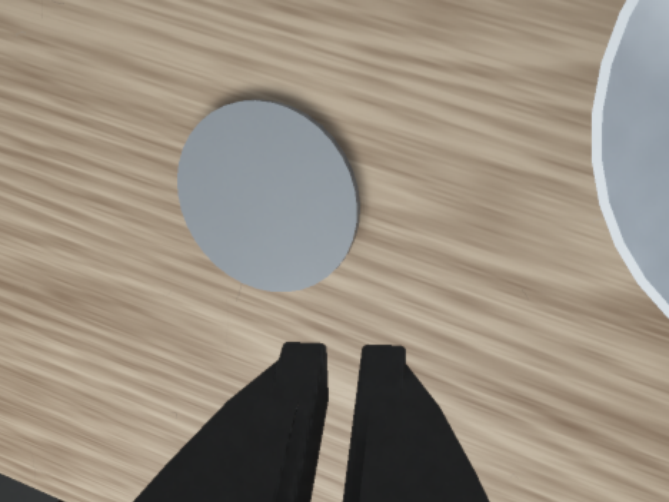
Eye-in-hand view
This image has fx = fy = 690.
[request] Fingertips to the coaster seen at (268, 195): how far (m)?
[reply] 0.199 meters.
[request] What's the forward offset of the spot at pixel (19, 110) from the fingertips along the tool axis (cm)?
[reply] 22.6 centimeters.
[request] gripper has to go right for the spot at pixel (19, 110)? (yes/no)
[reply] No.
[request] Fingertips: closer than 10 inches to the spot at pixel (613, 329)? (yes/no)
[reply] Yes.
